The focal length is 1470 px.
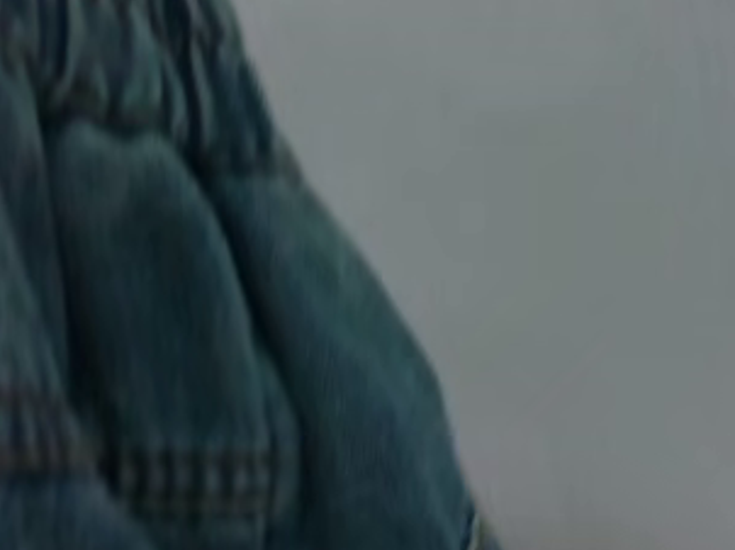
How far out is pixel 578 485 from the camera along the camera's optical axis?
1.390 feet

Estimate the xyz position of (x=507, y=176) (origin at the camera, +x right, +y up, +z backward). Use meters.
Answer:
(0.037, 0.026, -0.391)

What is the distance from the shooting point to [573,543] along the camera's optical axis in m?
0.435

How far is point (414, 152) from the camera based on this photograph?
409 mm

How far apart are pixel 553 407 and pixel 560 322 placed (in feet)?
0.097

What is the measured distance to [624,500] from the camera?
1.360ft

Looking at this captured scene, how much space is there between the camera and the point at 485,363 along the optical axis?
42.7 cm

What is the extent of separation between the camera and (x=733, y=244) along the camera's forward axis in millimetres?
353

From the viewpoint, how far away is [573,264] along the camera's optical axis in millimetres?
389

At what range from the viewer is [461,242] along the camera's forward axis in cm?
41.3

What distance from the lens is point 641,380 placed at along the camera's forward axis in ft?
1.284

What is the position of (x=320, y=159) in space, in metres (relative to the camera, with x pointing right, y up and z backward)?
(-0.014, 0.034, -0.435)

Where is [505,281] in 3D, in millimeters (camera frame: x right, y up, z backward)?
(38, -2, -408)
